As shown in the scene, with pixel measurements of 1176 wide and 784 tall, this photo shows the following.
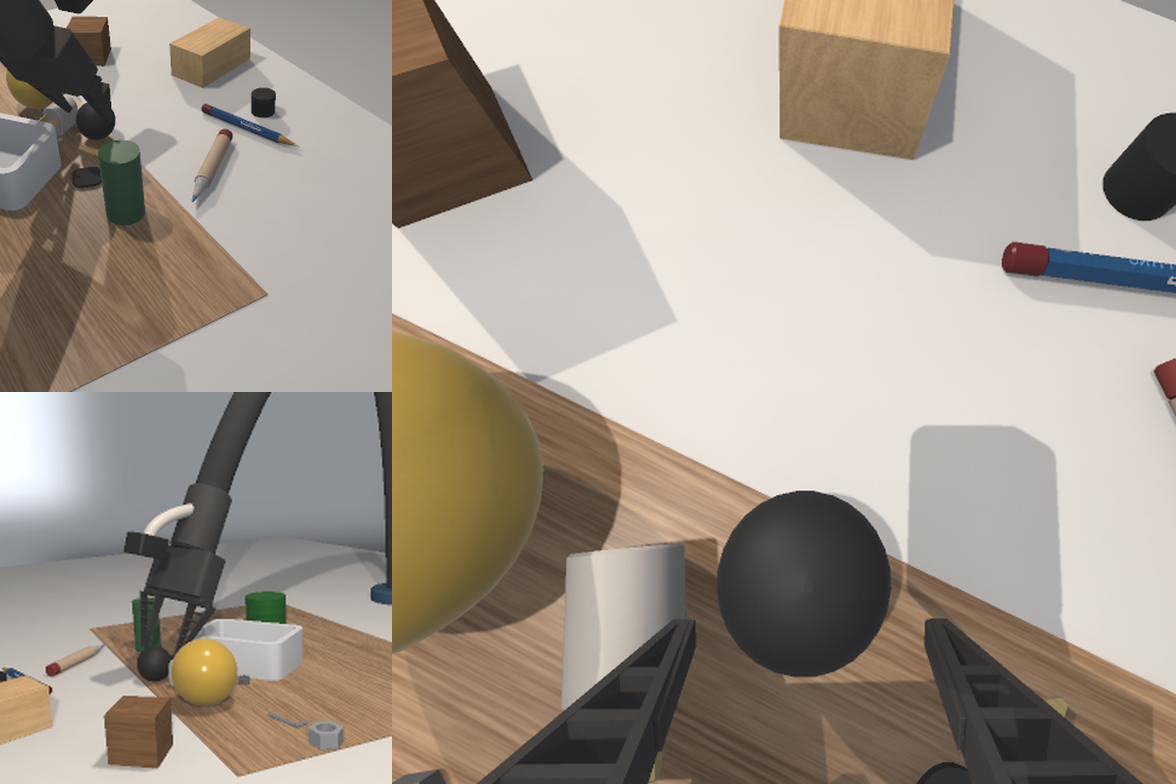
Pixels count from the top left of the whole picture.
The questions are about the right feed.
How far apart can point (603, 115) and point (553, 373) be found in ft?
0.31

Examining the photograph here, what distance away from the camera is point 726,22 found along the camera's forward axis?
189 mm

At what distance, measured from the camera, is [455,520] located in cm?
9.0

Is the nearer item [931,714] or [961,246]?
[931,714]

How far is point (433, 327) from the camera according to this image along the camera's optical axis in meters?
0.15

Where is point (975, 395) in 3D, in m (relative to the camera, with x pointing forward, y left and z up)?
(0.147, -0.059, -0.001)

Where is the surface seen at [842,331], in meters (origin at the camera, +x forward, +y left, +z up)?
(0.153, -0.019, 0.019)

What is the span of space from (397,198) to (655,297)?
8.0 centimetres

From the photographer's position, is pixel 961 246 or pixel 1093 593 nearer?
pixel 1093 593

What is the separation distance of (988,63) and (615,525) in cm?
21.3

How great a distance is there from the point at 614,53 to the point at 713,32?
37 mm

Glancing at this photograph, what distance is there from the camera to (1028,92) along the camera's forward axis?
18.1 centimetres

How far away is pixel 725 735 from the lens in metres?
0.12

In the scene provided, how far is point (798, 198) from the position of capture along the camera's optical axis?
0.17 metres

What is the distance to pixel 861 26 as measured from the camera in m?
0.14

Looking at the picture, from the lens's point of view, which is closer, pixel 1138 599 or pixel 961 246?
pixel 1138 599

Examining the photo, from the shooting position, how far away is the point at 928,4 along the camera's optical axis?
0.453 feet

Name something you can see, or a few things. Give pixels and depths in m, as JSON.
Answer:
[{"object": "cap", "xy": [1161, 166], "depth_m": 0.146}, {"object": "cube", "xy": [398, 108], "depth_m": 0.132}, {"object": "ball", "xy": [803, 584], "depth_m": 0.094}, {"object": "charger", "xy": [618, 610], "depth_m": 0.099}, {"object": "block", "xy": [861, 71], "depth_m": 0.144}, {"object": "pencil", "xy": [1161, 277], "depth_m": 0.149}]
